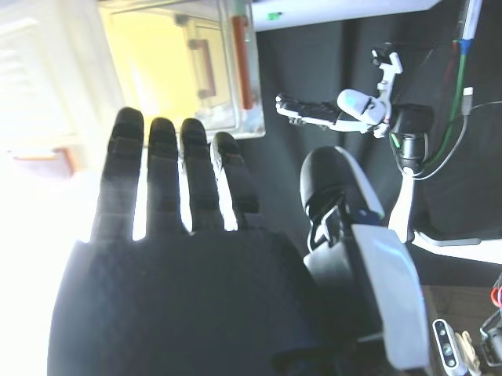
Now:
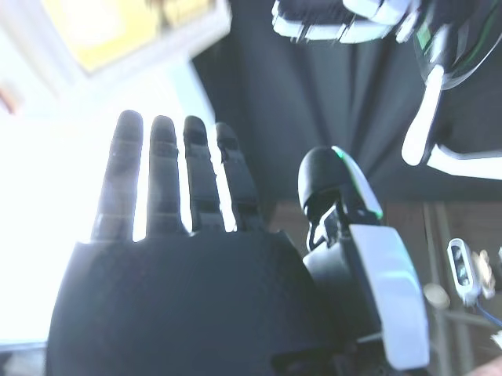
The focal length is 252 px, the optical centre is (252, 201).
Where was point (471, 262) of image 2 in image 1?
[455, 342]
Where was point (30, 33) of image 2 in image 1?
[111, 121]
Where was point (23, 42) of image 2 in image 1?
[105, 127]
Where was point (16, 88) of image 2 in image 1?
[85, 156]
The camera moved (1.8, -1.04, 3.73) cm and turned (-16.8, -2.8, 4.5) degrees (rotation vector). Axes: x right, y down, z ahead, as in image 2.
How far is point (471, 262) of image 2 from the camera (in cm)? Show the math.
In image 1: (455, 342)
Lens distortion: too large to triangulate
Depth ≈ 31.0 cm
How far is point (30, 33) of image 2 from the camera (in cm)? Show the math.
In image 1: (111, 121)
Lens distortion: too large to triangulate
Depth ≈ 12.5 cm
